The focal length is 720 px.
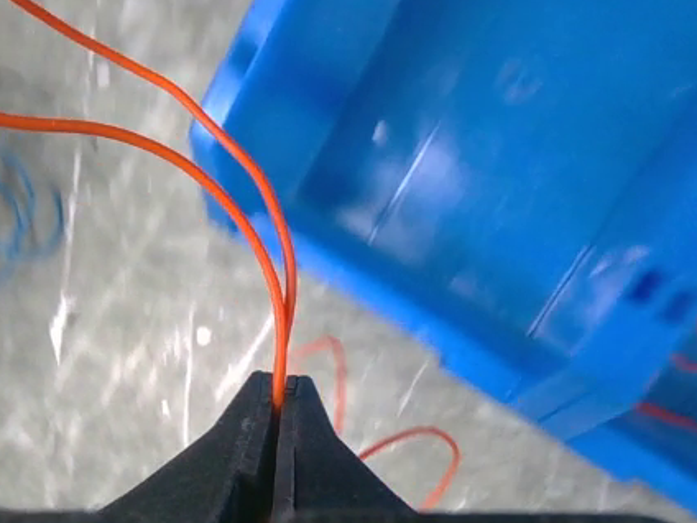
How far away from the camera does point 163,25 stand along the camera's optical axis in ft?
1.154

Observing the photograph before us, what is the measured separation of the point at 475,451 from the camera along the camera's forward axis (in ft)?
1.098

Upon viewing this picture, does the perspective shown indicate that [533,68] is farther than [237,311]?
No

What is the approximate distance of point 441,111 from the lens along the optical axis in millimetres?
323

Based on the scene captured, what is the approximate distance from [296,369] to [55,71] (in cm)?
19.9

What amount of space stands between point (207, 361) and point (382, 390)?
0.091 metres

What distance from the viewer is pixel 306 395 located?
0.122 m

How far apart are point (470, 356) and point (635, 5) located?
6.27 inches

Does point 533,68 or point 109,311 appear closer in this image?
point 533,68

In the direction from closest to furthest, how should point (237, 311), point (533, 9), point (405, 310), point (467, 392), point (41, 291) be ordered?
point (405, 310), point (533, 9), point (467, 392), point (237, 311), point (41, 291)

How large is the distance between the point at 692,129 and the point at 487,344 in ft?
0.349

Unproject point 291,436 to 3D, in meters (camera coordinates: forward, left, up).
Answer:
(0.100, 0.008, -0.025)

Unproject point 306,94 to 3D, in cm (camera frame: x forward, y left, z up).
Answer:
(27.7, 1.7, 6.4)

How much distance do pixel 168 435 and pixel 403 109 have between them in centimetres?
20.5

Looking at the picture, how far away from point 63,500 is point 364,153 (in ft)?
0.843

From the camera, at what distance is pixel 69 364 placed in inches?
14.98

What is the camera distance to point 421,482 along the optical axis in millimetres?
342

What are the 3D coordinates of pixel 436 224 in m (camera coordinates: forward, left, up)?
(0.327, -0.039, 0.016)

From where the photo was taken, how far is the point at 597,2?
30.5 centimetres

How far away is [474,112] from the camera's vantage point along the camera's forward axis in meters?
0.320

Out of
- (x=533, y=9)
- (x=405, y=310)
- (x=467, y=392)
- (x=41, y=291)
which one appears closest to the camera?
(x=405, y=310)

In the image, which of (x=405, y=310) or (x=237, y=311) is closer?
(x=405, y=310)

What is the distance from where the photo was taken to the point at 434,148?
1.065 ft
